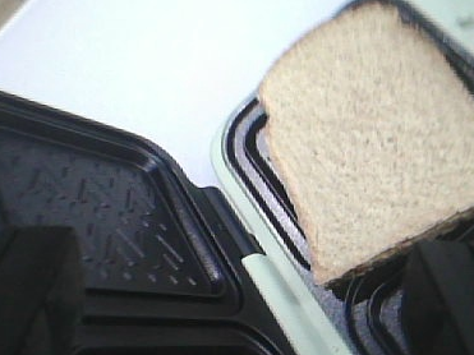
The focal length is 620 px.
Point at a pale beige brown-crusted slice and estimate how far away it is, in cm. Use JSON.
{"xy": [387, 155], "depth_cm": 30.6}
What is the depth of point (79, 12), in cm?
59.5
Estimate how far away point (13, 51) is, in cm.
62.6
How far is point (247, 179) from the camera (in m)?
0.362
